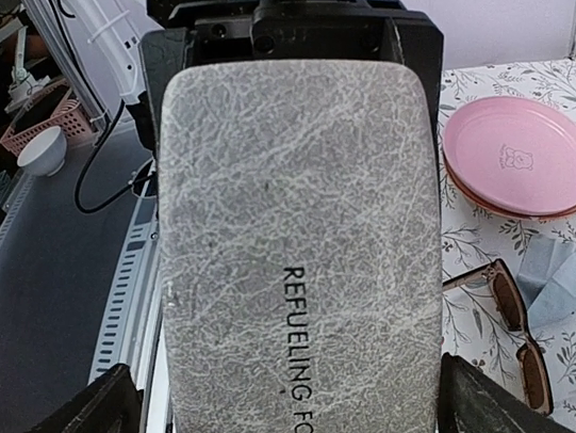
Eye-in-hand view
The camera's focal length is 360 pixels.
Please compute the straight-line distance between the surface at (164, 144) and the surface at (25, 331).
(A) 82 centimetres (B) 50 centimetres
(B)
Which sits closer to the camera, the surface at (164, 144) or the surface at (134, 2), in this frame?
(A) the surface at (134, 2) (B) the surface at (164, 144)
(B)
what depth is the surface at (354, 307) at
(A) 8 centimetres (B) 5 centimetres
(A)
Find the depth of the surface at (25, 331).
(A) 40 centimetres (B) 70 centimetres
(A)
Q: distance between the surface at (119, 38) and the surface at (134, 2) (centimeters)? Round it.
5 centimetres
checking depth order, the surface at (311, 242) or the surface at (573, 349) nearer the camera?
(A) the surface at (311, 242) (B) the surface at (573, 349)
(A)
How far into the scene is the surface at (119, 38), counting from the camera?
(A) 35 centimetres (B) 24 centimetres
(A)
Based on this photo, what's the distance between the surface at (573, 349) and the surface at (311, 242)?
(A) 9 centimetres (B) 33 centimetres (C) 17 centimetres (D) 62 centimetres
(B)
